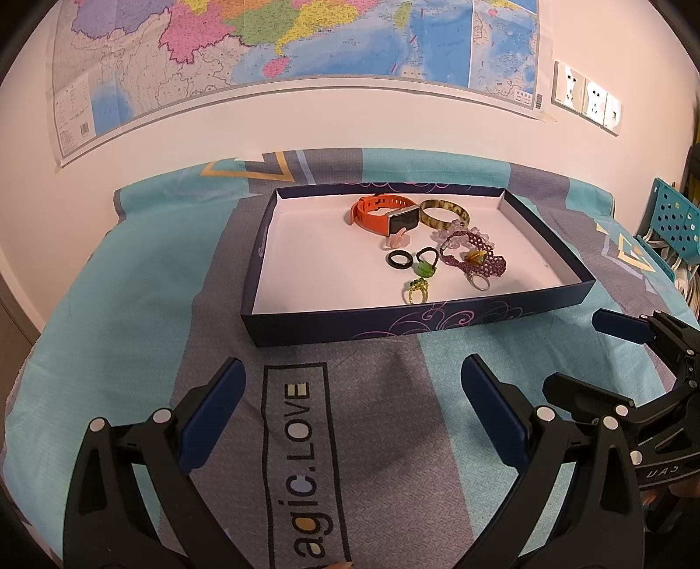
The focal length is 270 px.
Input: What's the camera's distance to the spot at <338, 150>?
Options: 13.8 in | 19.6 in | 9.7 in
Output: 13.8 in
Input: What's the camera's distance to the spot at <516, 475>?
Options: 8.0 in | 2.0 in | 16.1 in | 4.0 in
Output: 4.0 in
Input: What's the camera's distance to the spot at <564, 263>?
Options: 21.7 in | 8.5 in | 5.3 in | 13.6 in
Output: 8.5 in
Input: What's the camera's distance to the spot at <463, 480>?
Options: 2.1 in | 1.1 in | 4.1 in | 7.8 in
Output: 4.1 in
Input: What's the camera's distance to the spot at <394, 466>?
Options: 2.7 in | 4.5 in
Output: 4.5 in
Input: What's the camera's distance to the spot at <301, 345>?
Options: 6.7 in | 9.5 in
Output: 6.7 in
